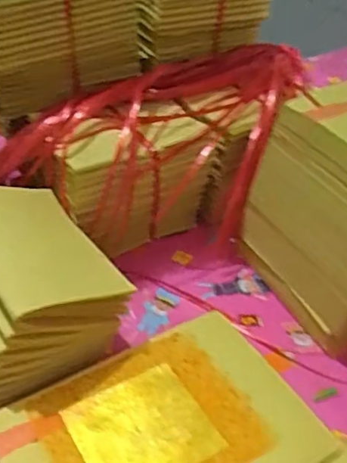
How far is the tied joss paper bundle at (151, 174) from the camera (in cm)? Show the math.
Edge pixels: (58, 190), (253, 119)
Actual size: about 22.5 cm
Size in the image = sqrt((253 - 58)^2 + (190 - 119)^2) = 208 px
Focal length: about 570 px
Depth = focal length * actual size / size in the image = 570 * 22.5 / 208 = 61.7 cm
